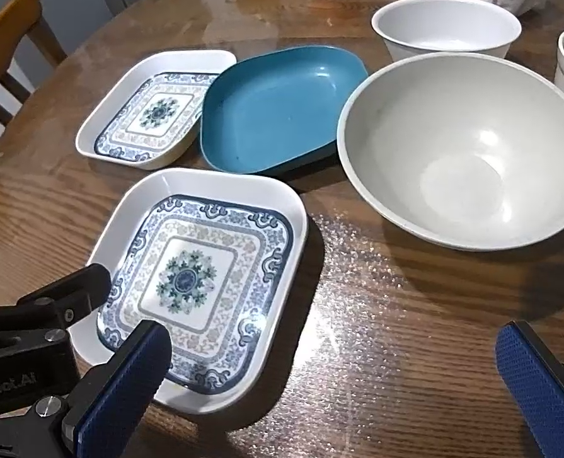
- depth check: the blue plate at <275, 107> beyond the point at <373, 237>? Answer yes or no.
= Yes
- Determine whether the point at <75, 196> is located at a distance greater than 640 mm from the camera. Answer yes or no.
= No
- Let me know the depth of the white bowl at <446, 29>. Give it in millimetres.
= 280
- Please estimate how far the blue plate at <275, 107> lies from the large grey bowl at <467, 150>. Give it in millimetres.
= 154
- What's the camera depth reading for the large grey bowl at <467, 150>, in millimetres?
= 224
- Measure how far the point at <222, 424> and the white bowl at <446, 29> are from each other. Give it in millimetres.
= 338
